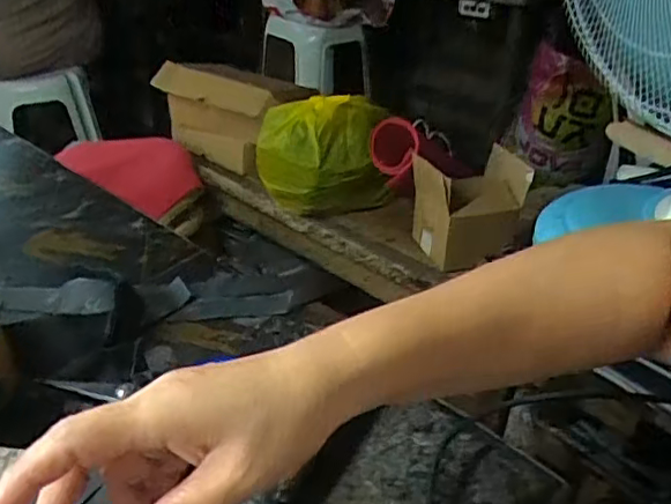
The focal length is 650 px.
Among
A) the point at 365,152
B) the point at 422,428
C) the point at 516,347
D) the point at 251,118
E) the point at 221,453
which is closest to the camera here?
the point at 221,453

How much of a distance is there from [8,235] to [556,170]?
1691 millimetres

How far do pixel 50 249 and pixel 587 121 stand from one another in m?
1.661

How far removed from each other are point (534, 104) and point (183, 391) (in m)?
1.774

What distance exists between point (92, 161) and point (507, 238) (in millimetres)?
975

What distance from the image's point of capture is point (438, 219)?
105.8cm

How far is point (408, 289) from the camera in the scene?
1.165m

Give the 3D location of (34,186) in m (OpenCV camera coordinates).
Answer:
(-0.364, -0.079, 0.780)

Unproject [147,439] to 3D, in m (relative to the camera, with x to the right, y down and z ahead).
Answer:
(-0.074, 0.074, 0.254)

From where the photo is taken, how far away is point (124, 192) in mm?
1595

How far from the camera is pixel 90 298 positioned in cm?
54.6

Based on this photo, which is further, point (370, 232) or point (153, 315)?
point (370, 232)

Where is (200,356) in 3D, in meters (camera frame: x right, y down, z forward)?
(-0.110, 0.085, 0.526)

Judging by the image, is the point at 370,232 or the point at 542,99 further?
the point at 542,99

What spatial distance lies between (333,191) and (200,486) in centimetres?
93.3

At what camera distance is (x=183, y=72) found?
4.540 ft

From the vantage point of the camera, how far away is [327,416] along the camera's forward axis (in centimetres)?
27.9

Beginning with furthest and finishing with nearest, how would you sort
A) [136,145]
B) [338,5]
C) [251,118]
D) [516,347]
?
[338,5]
[136,145]
[251,118]
[516,347]

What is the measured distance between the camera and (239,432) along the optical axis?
0.851 feet

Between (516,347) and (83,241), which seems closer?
(516,347)

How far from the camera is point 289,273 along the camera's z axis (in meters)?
1.397

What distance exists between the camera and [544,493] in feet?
1.332

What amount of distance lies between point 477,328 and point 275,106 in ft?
3.214
